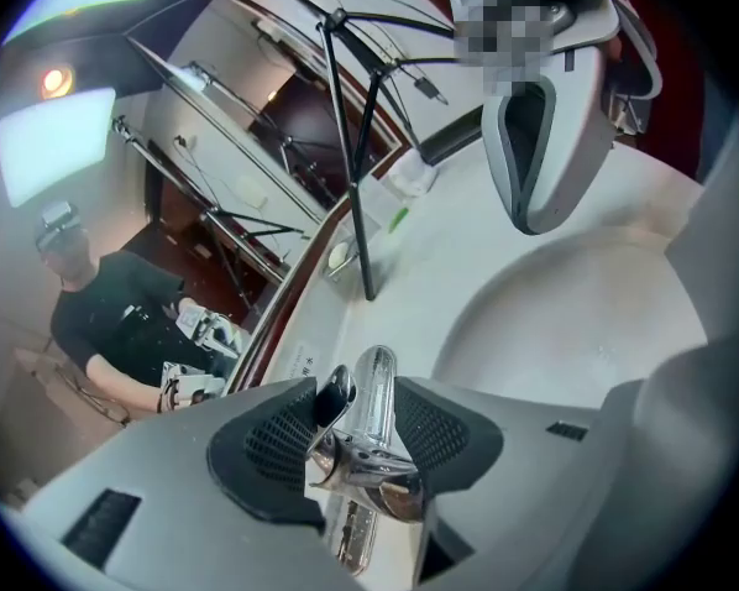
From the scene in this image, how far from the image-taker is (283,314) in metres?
0.25

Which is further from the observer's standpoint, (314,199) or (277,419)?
(314,199)

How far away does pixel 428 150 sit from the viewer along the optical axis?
49.7cm

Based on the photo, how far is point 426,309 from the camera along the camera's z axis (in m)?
0.24

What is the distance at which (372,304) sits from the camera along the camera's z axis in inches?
12.97

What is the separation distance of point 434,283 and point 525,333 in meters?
0.14

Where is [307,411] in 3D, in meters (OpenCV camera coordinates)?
(-0.034, 0.066, 0.093)

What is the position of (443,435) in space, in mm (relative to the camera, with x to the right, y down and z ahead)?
(35, 67, 75)

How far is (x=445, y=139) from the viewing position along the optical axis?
470 millimetres

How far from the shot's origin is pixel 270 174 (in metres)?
0.62

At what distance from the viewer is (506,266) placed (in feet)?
0.65

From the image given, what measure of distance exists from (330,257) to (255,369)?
21.3 centimetres

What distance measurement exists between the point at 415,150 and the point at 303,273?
0.51m

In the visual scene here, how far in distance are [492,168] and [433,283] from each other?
183 millimetres

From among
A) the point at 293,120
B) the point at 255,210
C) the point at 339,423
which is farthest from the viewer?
the point at 255,210

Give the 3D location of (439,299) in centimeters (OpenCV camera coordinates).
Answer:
(9.3, 0.6, 24.1)

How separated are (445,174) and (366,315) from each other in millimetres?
466

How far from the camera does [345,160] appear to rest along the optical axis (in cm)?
23.4

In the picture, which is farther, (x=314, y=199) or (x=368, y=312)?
(x=314, y=199)

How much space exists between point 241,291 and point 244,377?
0.58 meters

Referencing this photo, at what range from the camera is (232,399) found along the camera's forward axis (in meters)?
0.07

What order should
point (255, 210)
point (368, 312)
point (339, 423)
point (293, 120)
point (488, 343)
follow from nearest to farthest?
1. point (488, 343)
2. point (339, 423)
3. point (368, 312)
4. point (293, 120)
5. point (255, 210)
